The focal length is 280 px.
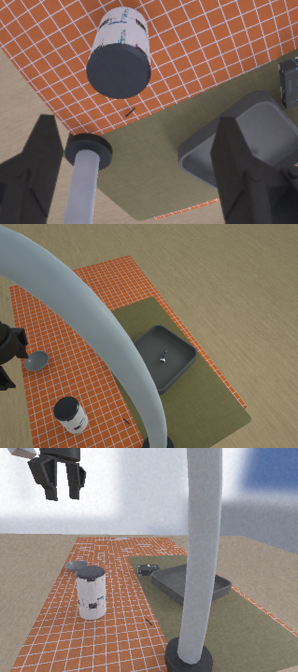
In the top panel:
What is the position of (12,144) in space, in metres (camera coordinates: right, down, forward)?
(-0.977, 0.252, 1.818)

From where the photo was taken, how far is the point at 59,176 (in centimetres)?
205.5

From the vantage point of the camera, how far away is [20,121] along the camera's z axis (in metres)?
1.68

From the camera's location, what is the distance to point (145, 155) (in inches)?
20.96

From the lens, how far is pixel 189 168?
528 mm

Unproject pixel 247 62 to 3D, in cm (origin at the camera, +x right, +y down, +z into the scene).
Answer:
(15.5, -7.5, 40.8)

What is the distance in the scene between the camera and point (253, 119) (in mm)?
481

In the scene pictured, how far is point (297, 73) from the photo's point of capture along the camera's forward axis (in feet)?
1.30

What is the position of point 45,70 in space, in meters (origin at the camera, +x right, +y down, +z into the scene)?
(-0.160, -0.062, 0.405)

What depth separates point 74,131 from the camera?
487 mm

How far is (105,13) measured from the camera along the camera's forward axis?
0.35m

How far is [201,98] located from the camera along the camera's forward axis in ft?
1.47
